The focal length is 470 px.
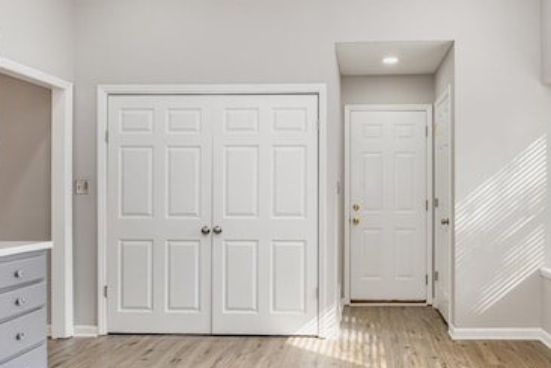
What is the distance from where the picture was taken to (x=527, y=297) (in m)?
3.43

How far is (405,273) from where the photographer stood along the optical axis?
4.84m

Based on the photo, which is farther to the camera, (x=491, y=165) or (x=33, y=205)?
(x=33, y=205)

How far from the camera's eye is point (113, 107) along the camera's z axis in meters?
4.14

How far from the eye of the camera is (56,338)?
4.12 metres

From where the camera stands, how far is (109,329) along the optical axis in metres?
4.13

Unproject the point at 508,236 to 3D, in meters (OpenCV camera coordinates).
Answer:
(1.83, 0.41, 3.45)

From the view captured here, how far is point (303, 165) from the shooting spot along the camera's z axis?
3831mm

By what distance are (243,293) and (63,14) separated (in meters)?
2.63

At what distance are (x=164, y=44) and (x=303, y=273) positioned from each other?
2.18m

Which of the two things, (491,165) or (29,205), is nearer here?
(491,165)

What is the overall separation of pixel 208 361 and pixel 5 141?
2472 millimetres

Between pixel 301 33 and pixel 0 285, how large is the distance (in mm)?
2623

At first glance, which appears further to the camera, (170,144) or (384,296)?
(384,296)

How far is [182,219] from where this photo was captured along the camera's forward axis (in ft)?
13.2

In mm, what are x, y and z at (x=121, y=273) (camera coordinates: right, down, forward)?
(-1225, 737, 4115)

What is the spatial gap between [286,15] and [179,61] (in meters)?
0.94

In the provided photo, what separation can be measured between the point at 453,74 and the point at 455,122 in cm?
39

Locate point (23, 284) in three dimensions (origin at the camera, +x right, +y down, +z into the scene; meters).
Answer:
(-1.33, 0.54, 2.80)

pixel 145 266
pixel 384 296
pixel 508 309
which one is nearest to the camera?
pixel 508 309

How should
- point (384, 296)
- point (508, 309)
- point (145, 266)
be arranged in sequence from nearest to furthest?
point (508, 309) < point (145, 266) < point (384, 296)

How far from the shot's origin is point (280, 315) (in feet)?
12.6

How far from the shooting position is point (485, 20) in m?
3.52
